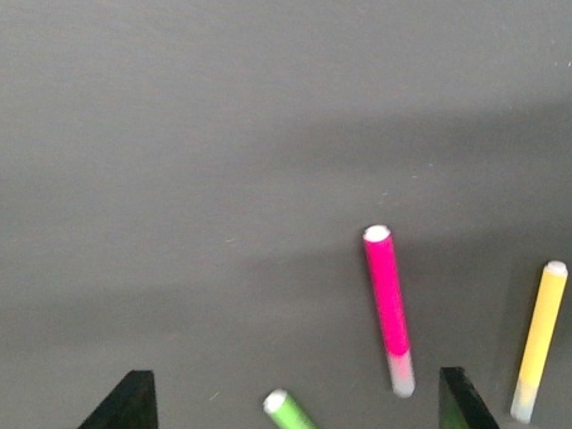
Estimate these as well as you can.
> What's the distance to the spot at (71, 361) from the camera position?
34.3 centimetres.
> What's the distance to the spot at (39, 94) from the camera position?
28.5 centimetres.
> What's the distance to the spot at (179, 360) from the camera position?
34.5 centimetres.
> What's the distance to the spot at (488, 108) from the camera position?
29.0 centimetres.
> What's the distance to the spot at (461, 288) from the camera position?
33.2 centimetres.
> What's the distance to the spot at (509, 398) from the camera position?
36.5 centimetres.
